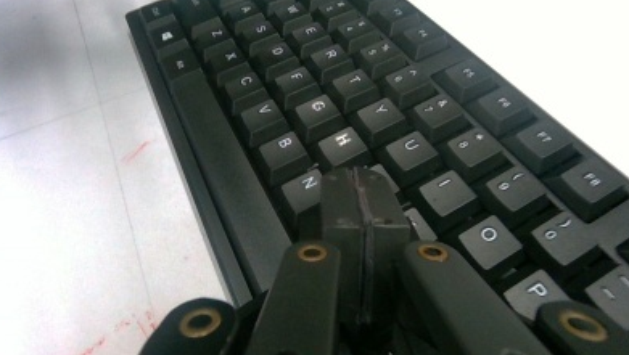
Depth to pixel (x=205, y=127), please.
0.135 m.
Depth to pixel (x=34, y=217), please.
0.138 m.
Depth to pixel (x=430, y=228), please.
0.109 m.
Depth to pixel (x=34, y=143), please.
0.159 m.
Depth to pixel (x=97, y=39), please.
0.197 m.
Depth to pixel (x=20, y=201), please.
0.143 m.
